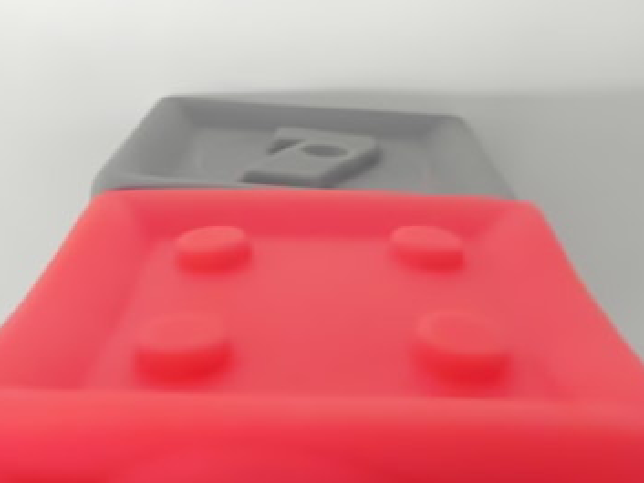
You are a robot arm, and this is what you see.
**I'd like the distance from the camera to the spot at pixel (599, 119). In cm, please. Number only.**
16.3

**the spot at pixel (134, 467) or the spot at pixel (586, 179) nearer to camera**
spot at pixel (134, 467)

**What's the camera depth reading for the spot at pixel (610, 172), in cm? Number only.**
16.6

